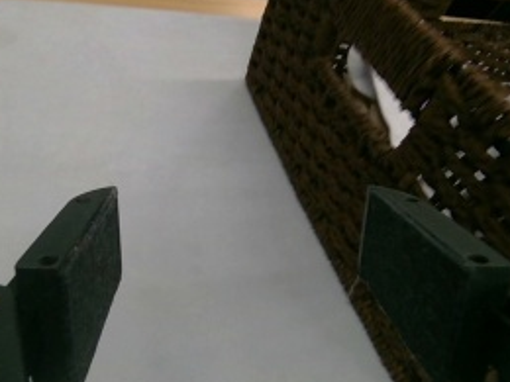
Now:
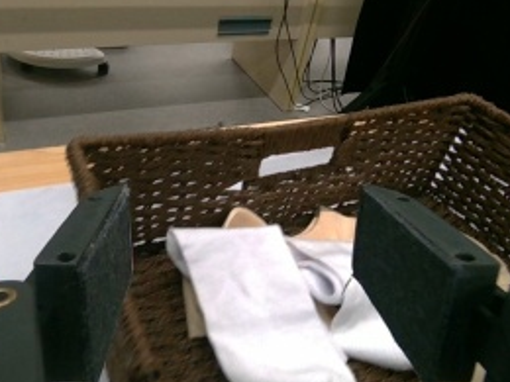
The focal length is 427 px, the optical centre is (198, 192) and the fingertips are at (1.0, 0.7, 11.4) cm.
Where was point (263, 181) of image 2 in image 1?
[445, 25]
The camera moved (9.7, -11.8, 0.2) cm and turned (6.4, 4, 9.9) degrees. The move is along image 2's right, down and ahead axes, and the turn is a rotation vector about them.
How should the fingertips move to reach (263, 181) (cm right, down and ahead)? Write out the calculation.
In image 1: (445, 25)
Lens distortion: small
Corrected for the turn = (445, 25) rotated by (-6.4, -4, -9.9) degrees = (372, 48)
Disparity in y = 48 − 181 = -133 px
Pixels from centre = 48 − 192 = -144 px
Depth = (focal length × move down − pixels from centre × move ahead) / disparity = (427 × (-11.8) − (-144) × 0.2) / (-133) = (-5038.6 − (-28.8)) / (-133) = -5009.8 / (-133) = 37.7 cm
Right of the camera = (x − centre x) × depth / focal length = (263 − 198) × 37.7 / 427 = 5.7 cm
Down from the camera = (y − centre y) × depth / focal length = (181 − 192) × 37.7 / 427 = -1.0 cm
From the fingertips = (right, down, depth) − fingertips = (5.7, -1.0, 37.7) − (1.0, 0.7, 11.4) = (4.7, -1.7, 26.3) cm
Is that point where the fingertips would close? no
